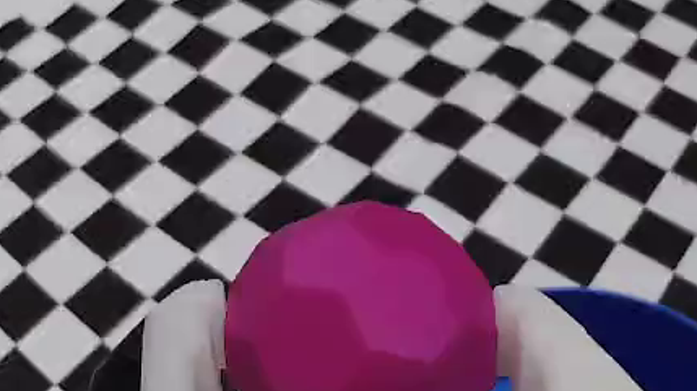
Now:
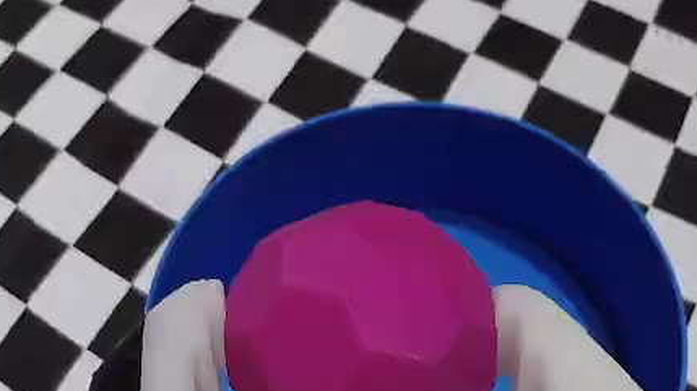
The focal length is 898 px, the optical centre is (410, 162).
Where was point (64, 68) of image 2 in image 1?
[247, 214]
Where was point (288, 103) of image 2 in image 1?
hidden
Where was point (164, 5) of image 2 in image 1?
[345, 169]
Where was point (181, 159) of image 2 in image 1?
hidden
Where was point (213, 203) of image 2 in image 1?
hidden
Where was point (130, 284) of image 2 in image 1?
out of view
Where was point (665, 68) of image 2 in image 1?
out of view
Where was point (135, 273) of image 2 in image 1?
out of view
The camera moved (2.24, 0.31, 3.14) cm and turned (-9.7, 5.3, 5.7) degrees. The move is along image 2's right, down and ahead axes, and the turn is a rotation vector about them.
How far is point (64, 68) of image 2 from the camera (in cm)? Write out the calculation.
In image 1: (247, 214)
Lens distortion: too large to triangulate
Depth by eye ≈ 23.6 cm
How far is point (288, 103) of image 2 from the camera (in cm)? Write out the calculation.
In image 1: hidden, so can't triangulate
Depth by eye ≈ 23.1 cm
